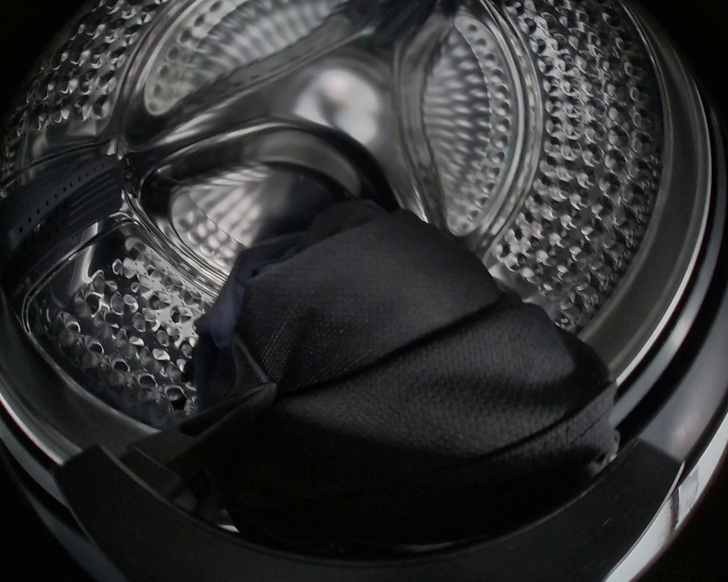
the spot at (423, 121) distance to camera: 13.8 cm
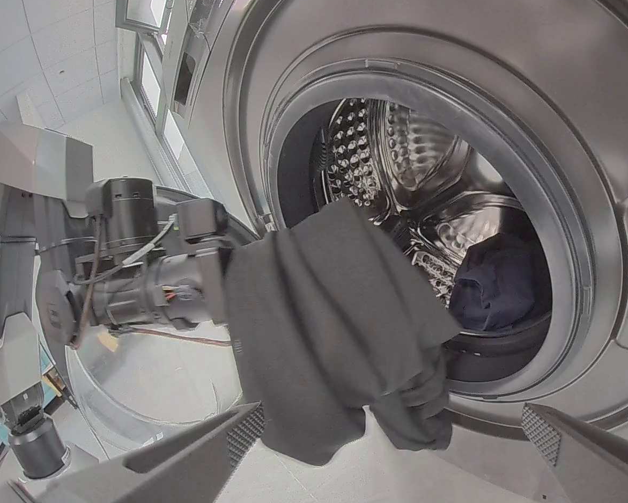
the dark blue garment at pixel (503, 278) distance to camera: 24.0 cm
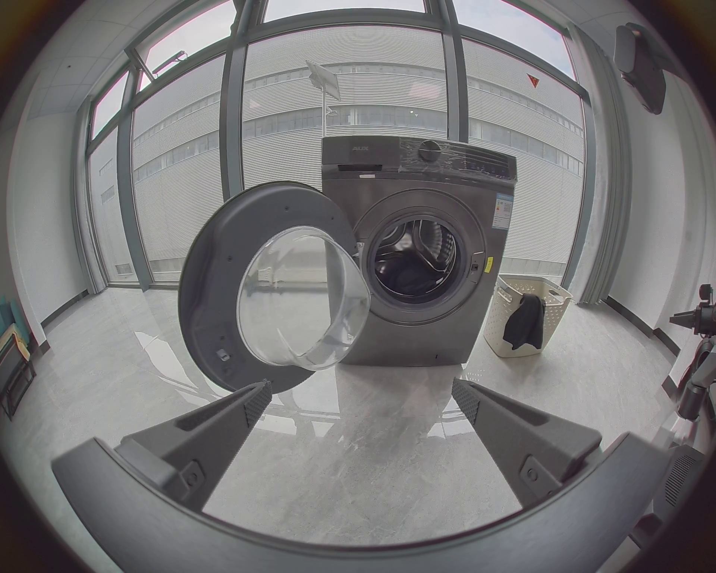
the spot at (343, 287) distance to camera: 45.2 cm
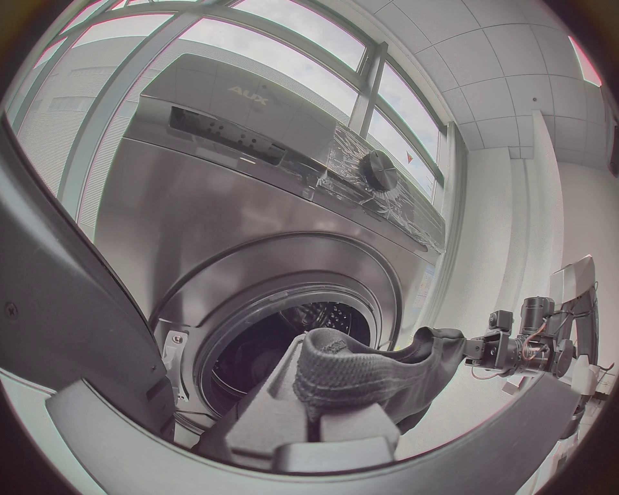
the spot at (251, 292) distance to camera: 17.5 cm
